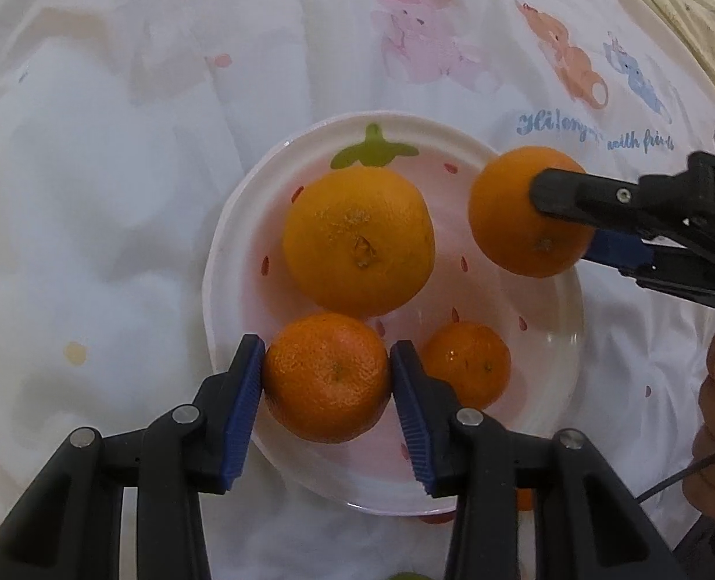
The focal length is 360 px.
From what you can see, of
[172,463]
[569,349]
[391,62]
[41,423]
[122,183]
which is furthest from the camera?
[391,62]

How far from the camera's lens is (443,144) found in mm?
187

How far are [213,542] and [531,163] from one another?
0.695ft

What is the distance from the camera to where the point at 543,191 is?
0.119 meters

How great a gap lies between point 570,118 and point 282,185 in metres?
0.224

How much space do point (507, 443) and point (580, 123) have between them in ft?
0.863

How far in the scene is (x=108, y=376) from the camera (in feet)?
0.395

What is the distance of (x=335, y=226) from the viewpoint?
12.7 cm

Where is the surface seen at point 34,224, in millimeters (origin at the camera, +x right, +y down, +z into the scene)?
(-150, -27, 114)

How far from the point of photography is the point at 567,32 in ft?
0.880

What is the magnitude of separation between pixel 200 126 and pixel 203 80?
0.109 feet

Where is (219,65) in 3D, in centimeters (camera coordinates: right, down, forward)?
(-7.7, -12.8, 16.5)

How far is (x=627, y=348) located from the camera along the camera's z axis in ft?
0.653

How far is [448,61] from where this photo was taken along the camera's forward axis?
220 millimetres

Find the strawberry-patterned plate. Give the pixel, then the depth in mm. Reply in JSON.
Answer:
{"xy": [231, 263], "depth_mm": 139}

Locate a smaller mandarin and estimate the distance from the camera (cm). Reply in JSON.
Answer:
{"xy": [468, 364], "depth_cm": 14.8}

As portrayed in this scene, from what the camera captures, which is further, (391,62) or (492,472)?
(391,62)

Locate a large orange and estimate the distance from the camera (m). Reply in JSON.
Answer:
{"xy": [358, 241], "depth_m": 0.127}

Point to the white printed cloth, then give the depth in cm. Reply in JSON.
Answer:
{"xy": [90, 233], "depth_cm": 12.7}

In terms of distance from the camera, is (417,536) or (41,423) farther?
(417,536)

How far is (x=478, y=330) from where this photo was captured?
0.510ft
